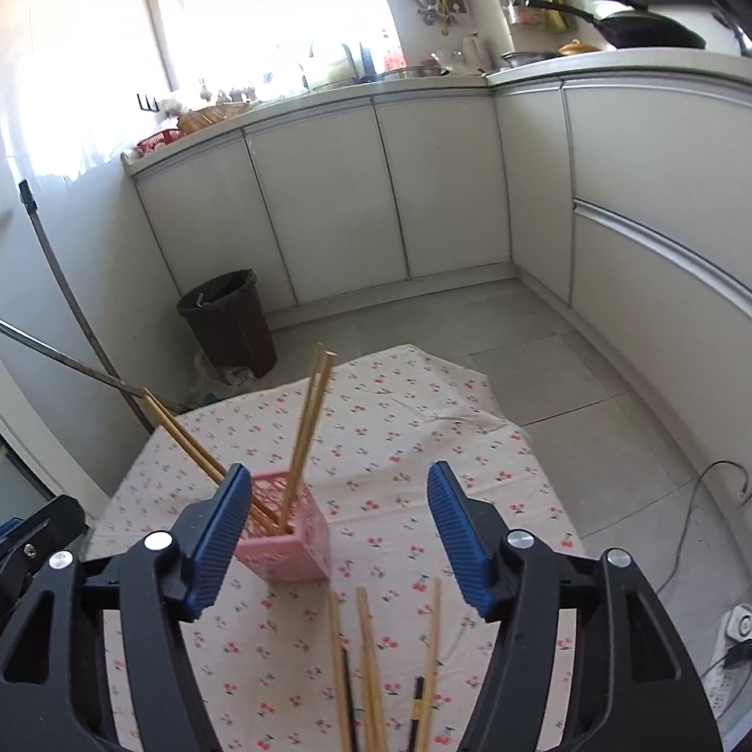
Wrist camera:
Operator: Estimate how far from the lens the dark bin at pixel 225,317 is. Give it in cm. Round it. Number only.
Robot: 93
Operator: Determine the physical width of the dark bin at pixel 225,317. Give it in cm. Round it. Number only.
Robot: 21
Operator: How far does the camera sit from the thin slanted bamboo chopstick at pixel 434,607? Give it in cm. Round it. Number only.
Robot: 26
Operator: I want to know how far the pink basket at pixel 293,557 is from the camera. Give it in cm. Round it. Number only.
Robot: 27
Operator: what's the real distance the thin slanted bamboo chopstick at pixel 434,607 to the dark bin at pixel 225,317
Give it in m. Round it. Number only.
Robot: 0.87
